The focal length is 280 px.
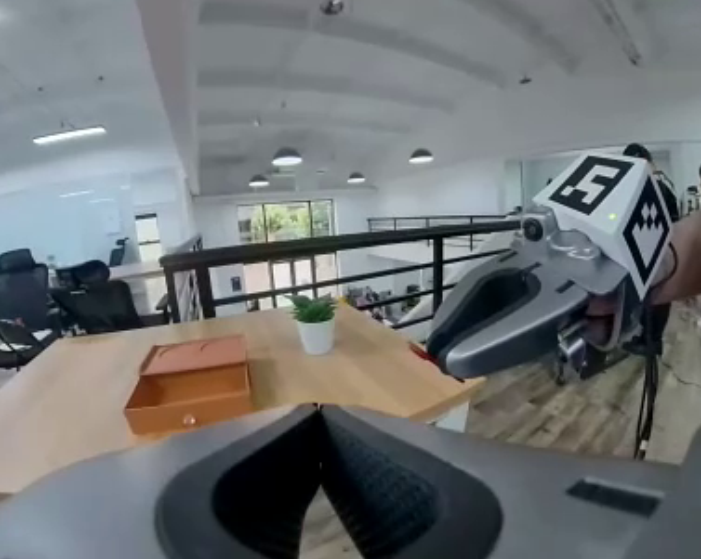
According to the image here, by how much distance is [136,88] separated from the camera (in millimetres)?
3164

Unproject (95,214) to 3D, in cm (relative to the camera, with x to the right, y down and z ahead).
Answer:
(-463.5, -117.7, 386.5)

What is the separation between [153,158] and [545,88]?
764.7 cm

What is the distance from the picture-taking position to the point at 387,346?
79.4 cm

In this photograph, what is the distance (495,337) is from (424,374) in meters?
0.517

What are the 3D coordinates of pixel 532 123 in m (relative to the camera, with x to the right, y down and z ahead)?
(3.737, -3.088, 4.752)

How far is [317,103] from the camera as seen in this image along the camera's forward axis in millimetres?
5011

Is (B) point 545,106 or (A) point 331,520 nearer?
(A) point 331,520

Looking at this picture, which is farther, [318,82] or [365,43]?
[318,82]

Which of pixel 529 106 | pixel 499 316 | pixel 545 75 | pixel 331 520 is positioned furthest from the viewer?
pixel 529 106

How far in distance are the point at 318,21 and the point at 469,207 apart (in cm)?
509.8

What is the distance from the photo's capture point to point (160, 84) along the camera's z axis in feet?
4.783

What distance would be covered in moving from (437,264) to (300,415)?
190.5 cm

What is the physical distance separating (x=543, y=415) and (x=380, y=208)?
645.6 centimetres

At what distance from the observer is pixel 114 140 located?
12.295 ft

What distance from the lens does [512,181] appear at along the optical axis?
614.6 cm

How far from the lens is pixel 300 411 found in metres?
0.097

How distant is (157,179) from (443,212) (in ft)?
21.429

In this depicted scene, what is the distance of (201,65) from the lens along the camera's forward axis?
3.324 m

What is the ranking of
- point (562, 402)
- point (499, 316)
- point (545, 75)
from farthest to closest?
1. point (545, 75)
2. point (562, 402)
3. point (499, 316)

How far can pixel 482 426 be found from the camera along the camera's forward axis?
1466 mm

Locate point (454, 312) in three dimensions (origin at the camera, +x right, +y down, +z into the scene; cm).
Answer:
(7.9, 2.5, 20.7)
